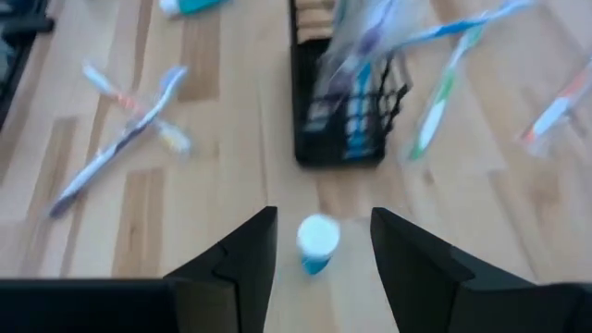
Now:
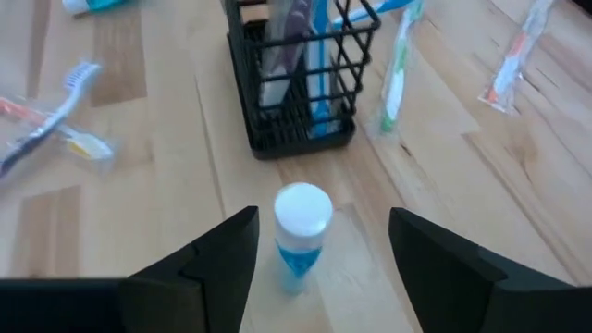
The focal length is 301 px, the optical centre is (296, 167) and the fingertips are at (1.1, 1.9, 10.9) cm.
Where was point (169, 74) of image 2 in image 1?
[238, 80]
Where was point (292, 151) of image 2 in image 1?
[329, 166]
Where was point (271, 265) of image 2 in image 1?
[294, 263]
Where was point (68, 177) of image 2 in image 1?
[157, 159]
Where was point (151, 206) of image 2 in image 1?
[214, 193]
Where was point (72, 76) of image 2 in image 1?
[166, 77]
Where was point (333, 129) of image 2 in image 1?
[366, 153]
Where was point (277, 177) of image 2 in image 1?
[313, 185]
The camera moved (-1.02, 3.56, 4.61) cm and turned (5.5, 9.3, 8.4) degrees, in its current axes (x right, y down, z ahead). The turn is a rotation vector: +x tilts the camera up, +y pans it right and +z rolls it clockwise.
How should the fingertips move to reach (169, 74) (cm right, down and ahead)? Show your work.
Match in image 1: (238, 80)
Lens distortion: small
Corrected for the turn = (238, 80) rotated by (-5.5, -9.3, -8.4) degrees = (177, 120)
Parallax in y = 120 - 74 = 46 px
Pixels from centre = 120 - 167 = -47 px
Depth = (focal length × move down - pixels from centre × move ahead) / parallax = (301 × 3.56 - (-47) × 4.61) / 46 = (1071.56 - (-216.67)) / 46 = 1288.23 / 46 = 28.0 cm
Right of the camera = (x - centre x) × depth / focal length = (169 - 296) × 28.0 / 301 = -11.8 cm
Down from the camera = (y - centre y) × depth / focal length = (74 - 167) × 28.0 / 301 = -8.7 cm
From the fingertips = (right, down, depth) - fingertips = (-11.8, -8.7, 28.0) - (1.1, 1.9, 10.9) = (-12.9, -10.6, 17.1) cm
Between the fingers? no
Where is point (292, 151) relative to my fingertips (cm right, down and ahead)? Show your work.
Match in image 1: (329, 166)
Lens distortion: small
Corrected for the turn = (329, 166) rotated by (-5.5, -9.3, -8.4) degrees = (282, 194)
Parallax in y = 194 - 151 = 43 px
Pixels from centre = 194 - 167 = 27 px
Depth = (focal length × move down - pixels from centre × move ahead) / parallax = (301 × 3.56 - 27 × 4.61) / 43 = (1071.56 - 124.47) / 43 = 947.09 / 43 = 22.0 cm
Right of the camera = (x - centre x) × depth / focal length = (292 - 296) × 22.0 / 301 = -0.3 cm
Down from the camera = (y - centre y) × depth / focal length = (151 - 167) × 22.0 / 301 = -1.2 cm
From the fingertips = (right, down, depth) - fingertips = (-0.3, -1.2, 22.0) - (1.1, 1.9, 10.9) = (-1.4, -3.1, 11.1) cm
Between the fingers? no
